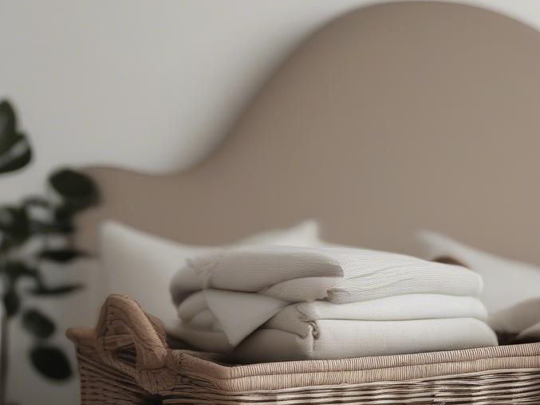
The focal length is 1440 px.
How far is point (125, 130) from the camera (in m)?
2.161
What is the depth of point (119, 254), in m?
1.930
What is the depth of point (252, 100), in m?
2.139
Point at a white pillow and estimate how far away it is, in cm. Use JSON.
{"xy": [164, 258], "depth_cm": 191.7}
